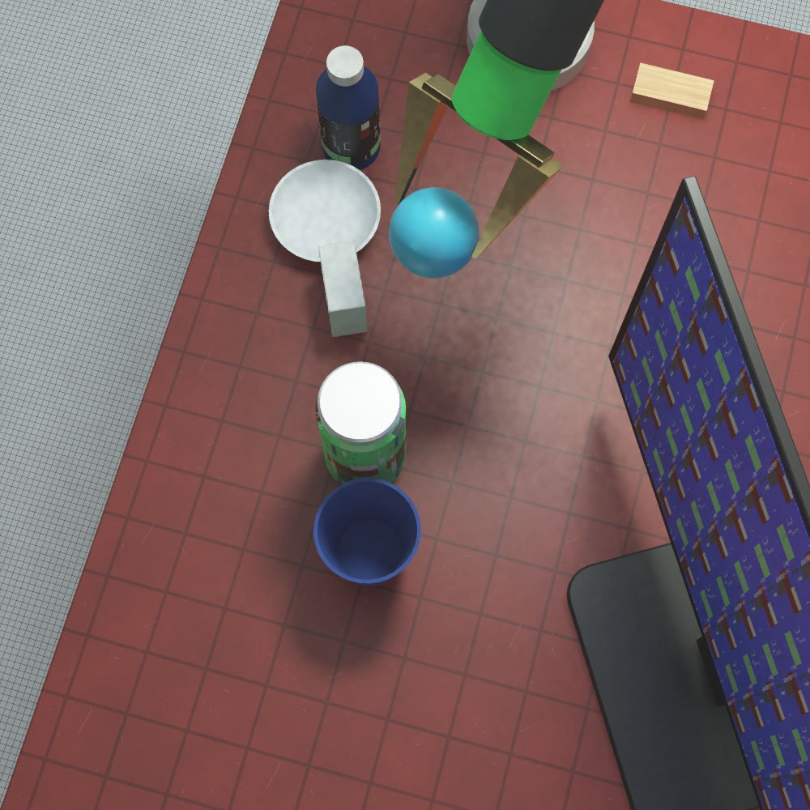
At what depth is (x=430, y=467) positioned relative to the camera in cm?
118.8

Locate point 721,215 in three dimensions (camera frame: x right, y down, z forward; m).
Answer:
(0.285, -0.171, 1.257)

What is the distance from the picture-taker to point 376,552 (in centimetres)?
116.2

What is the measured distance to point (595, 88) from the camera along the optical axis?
1296 millimetres

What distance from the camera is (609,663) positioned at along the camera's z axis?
112.9 centimetres

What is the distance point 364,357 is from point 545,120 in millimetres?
284

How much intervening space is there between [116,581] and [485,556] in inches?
12.12

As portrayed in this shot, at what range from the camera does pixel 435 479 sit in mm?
1185

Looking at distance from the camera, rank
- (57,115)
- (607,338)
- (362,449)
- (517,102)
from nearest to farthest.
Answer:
(517,102) → (362,449) → (607,338) → (57,115)

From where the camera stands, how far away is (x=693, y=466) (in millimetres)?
970

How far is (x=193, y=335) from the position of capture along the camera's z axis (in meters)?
1.224

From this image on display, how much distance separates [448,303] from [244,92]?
3.575 feet

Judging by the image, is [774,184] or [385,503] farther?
[774,184]

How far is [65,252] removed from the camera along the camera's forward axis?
212.1 centimetres

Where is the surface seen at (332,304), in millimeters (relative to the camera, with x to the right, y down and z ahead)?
(-61, -84, 1165)

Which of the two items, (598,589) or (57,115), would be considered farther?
(57,115)

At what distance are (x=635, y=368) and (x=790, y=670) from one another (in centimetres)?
27.9
